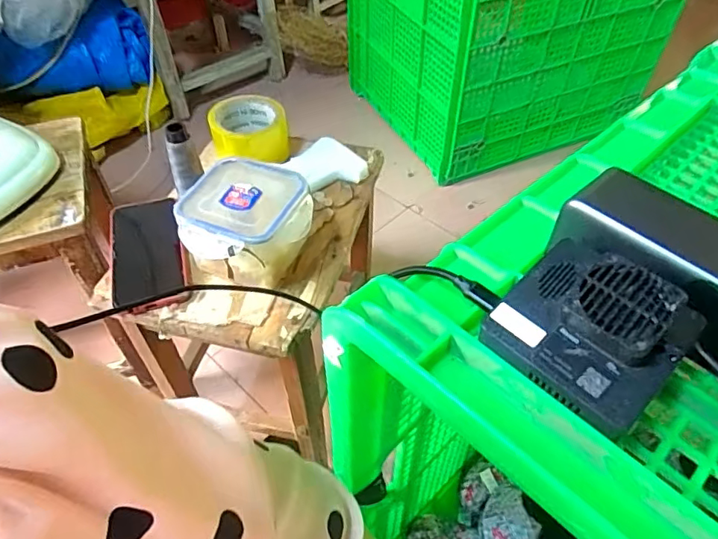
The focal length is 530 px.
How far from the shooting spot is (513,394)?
0.261 metres

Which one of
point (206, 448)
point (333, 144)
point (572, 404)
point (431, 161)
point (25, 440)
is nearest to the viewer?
point (25, 440)

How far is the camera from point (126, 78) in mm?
1464

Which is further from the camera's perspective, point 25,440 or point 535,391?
point 535,391

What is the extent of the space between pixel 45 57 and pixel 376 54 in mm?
867

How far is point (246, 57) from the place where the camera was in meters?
1.626

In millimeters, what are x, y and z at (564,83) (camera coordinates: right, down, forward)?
(500, -451, 1284)

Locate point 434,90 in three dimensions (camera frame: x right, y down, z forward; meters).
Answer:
(0.178, -0.425, 1.257)

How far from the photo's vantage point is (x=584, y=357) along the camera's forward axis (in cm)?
23.9

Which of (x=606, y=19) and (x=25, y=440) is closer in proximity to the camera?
(x=25, y=440)

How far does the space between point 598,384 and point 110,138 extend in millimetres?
1509

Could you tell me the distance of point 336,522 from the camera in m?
0.292

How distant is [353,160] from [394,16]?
0.767 meters

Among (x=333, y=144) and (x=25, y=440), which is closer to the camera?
(x=25, y=440)

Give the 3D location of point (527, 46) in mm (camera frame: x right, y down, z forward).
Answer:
(370, -490, 1162)

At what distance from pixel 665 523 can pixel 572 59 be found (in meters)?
1.234

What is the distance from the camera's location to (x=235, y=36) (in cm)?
178.7

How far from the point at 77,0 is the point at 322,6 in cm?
84.4

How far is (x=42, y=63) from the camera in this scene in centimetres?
137.4

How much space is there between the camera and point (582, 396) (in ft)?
0.764

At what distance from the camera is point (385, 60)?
1420 millimetres

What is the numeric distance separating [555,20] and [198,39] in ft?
4.302

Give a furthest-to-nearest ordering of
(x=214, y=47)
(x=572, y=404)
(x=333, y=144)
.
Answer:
(x=214, y=47), (x=333, y=144), (x=572, y=404)
